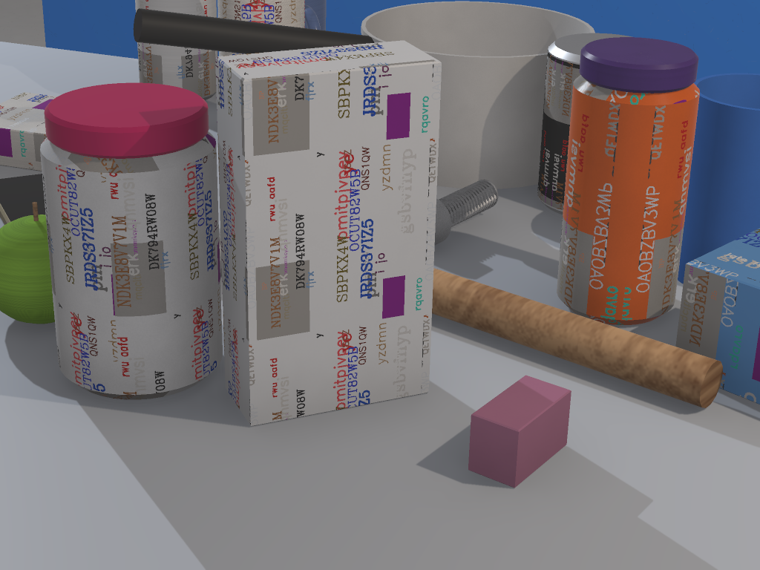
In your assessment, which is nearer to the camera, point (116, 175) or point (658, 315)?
point (116, 175)

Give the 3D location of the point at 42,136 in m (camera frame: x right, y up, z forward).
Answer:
(-0.238, 0.105, 0.964)

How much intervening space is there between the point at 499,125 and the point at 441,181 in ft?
0.189

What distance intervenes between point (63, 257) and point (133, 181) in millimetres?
58

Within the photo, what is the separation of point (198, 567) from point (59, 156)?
20.6cm

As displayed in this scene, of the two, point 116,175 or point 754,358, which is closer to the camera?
point 116,175

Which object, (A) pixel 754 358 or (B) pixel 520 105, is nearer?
(A) pixel 754 358

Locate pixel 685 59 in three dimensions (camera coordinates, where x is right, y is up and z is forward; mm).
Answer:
(160, 118, 716)

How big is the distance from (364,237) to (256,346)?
0.235ft

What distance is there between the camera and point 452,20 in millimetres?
1077

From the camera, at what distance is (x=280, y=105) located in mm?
596

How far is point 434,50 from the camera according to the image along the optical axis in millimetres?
1082

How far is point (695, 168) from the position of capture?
790 mm

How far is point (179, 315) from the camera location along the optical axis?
0.662 m

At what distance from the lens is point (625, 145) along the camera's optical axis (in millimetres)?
718

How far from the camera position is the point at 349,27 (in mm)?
1478

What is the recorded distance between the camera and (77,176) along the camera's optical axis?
0.627 m
